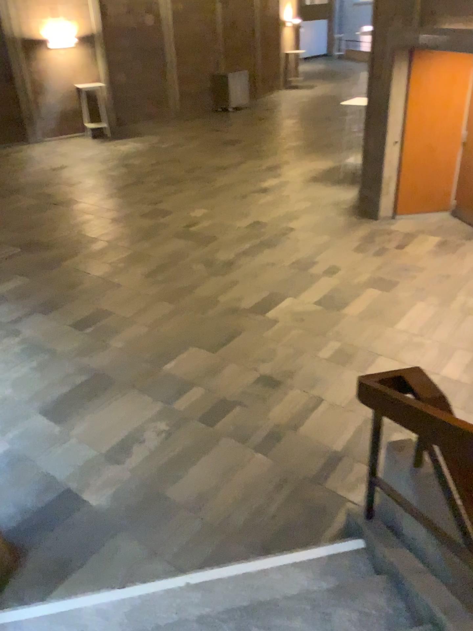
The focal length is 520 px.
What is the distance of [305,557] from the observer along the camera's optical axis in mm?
2547

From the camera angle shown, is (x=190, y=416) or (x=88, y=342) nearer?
(x=190, y=416)

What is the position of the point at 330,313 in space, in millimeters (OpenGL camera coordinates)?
(880, -41, -4852)

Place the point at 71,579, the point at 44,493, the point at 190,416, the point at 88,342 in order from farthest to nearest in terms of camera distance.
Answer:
the point at 88,342 → the point at 190,416 → the point at 44,493 → the point at 71,579

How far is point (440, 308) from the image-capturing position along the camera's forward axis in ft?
15.8

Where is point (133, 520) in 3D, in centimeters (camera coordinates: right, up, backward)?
(-58, -120, -296)

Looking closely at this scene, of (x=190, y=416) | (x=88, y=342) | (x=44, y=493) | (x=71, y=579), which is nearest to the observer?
(x=71, y=579)

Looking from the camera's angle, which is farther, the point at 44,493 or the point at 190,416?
the point at 190,416

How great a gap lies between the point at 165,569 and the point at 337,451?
130 centimetres

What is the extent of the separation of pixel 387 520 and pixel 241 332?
7.62ft

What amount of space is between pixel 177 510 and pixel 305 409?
3.91 feet

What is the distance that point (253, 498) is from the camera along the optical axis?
307 centimetres

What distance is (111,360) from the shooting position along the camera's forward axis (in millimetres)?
4398

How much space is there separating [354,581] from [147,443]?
1.65 m

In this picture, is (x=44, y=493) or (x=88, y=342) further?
(x=88, y=342)

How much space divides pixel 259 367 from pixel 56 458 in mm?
1648

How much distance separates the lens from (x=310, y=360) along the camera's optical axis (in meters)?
4.25

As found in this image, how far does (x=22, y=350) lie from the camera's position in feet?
15.1

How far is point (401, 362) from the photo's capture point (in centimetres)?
416

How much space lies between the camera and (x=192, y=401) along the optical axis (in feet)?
12.7

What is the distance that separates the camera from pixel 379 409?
214 centimetres

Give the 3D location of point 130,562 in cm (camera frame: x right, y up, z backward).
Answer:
(-55, -132, -272)

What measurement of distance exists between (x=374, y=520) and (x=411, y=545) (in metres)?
0.26
